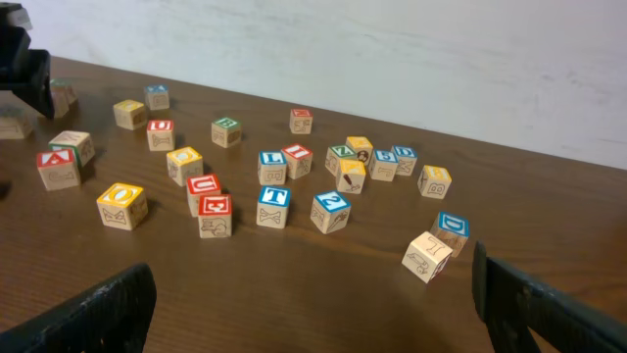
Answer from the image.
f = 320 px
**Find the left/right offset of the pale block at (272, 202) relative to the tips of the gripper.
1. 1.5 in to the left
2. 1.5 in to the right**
1

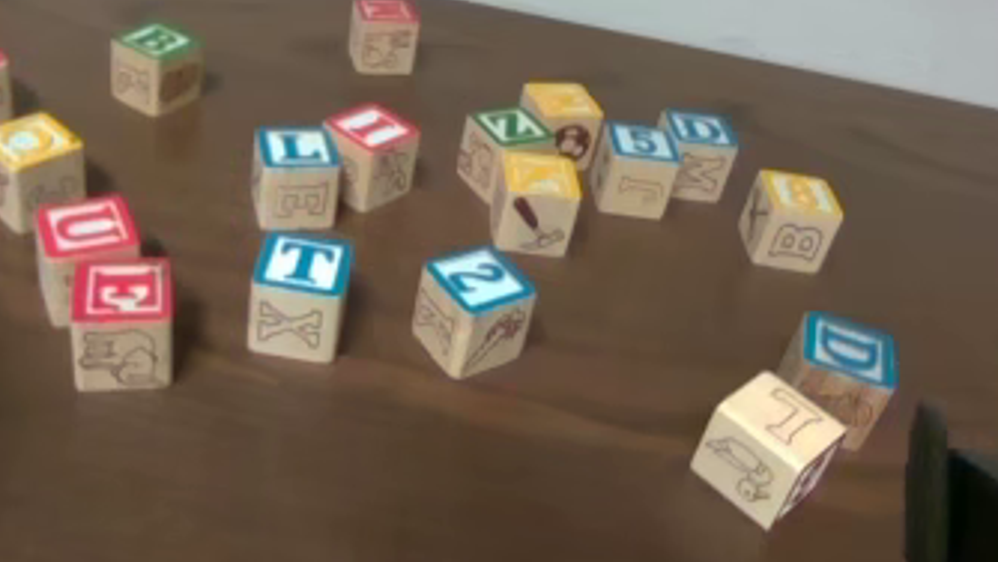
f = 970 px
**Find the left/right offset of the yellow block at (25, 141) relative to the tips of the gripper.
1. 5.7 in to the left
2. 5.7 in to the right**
1

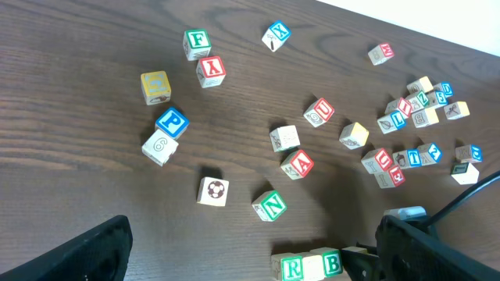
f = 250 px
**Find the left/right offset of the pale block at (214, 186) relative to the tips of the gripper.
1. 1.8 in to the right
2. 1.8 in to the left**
2

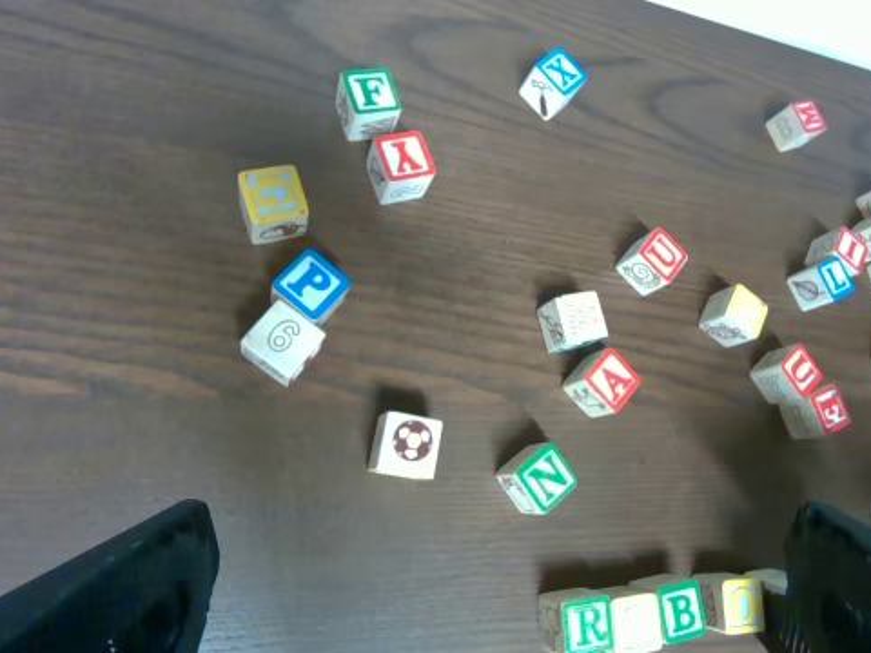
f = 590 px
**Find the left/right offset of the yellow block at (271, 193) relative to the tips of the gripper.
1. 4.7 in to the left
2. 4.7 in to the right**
1

